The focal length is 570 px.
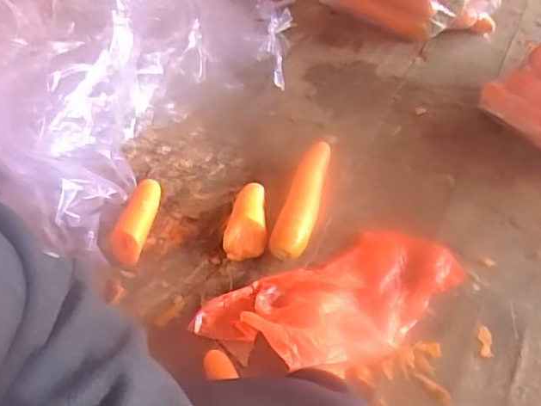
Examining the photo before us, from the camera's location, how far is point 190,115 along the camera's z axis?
84.8 cm

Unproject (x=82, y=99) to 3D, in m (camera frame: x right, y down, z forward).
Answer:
(-0.212, -0.118, 0.656)

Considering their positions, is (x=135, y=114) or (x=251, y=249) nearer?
(x=251, y=249)

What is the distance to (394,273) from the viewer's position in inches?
23.97

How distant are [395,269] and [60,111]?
1.363 feet

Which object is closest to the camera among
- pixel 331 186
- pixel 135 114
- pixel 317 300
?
pixel 317 300

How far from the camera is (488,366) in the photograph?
0.525m

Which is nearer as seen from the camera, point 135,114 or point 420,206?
point 420,206

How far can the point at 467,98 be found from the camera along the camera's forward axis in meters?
0.837

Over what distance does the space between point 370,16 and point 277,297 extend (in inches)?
26.46

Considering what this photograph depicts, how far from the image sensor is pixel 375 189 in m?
0.723

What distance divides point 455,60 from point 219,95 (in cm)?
40.2

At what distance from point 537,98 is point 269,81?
15.65 inches

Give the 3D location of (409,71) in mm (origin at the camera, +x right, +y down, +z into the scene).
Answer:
(227, -214, 912)

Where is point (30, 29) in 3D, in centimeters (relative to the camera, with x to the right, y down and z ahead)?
(-35.0, -25.4, 84.9)

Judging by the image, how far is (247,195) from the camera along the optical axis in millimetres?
678

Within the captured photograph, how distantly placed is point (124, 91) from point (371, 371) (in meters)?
0.471

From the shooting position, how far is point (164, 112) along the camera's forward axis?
839 mm

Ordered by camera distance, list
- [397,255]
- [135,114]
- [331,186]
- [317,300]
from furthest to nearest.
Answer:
[135,114] > [331,186] > [397,255] > [317,300]

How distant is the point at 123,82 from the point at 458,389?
543 millimetres

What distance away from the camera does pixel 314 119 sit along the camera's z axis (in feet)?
2.802

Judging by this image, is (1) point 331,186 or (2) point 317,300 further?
(1) point 331,186

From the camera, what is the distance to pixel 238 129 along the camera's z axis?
0.833m
